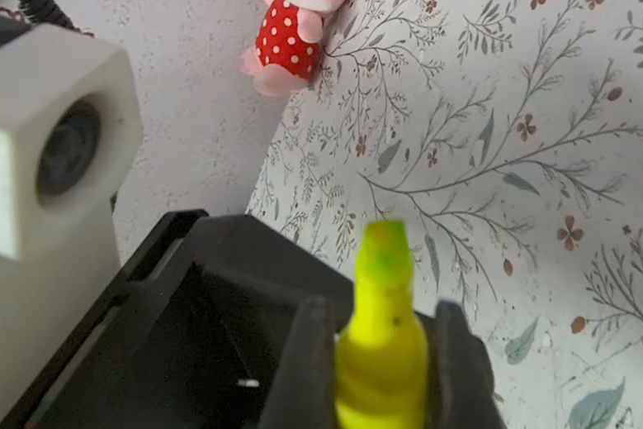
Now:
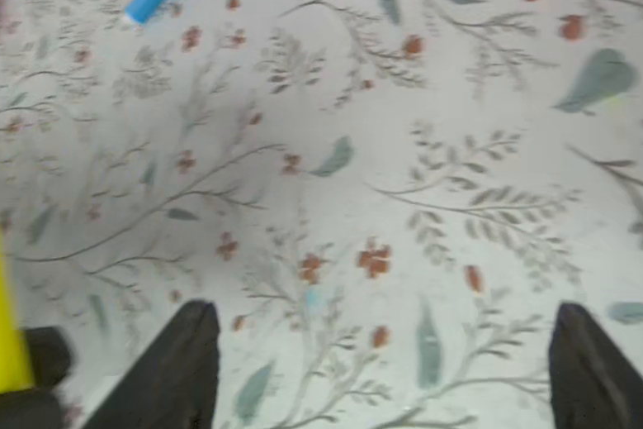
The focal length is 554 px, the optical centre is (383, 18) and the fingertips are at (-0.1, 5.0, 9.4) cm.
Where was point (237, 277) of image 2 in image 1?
[581, 271]
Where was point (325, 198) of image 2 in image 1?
out of view
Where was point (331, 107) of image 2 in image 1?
out of view
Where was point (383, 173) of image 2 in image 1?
out of view
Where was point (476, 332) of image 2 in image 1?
out of view
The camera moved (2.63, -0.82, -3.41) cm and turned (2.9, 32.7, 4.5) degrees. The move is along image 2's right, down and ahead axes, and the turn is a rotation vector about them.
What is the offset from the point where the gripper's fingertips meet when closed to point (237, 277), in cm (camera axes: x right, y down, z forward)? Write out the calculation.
In image 1: (581, 271)
Lens distortion: small
Without the rotation = (581, 271) rotated by (-2.9, -32.7, -4.5) degrees = (276, 291)
Parallax in x = 276 - 237 = 39 px
Pixels from centre = 276 - 383 = -107 px
Depth = (focal length · move right - pixels from centre · move ahead) / parallax = (554 · 2.63 - (-107) · (-3.41)) / 39 = (1457.02 - 364.87) / 39 = 1092.15 / 39 = 28.0 cm
Right of the camera ≈ -7.4 cm
Down from the camera ≈ 12.2 cm
From the fingertips = (right, down, depth) - fingertips = (-7.4, 12.2, 28.0) - (-0.1, 5.0, 9.4) = (-7.3, 7.2, 18.6) cm
If I closed now, would that point be between the fingertips? no
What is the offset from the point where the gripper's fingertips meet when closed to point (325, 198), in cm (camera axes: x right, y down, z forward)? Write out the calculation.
In image 1: out of view, so can't triangulate
Estimated depth ≈ 27.4 cm
Right of the camera ≈ -2.9 cm
Down from the camera ≈ 8.3 cm
From the fingertips = (right, down, depth) - fingertips = (-2.9, 8.3, 27.4) - (-0.1, 5.0, 9.4) = (-2.8, 3.3, 18.0) cm
If I closed now, would that point be between the fingertips? no
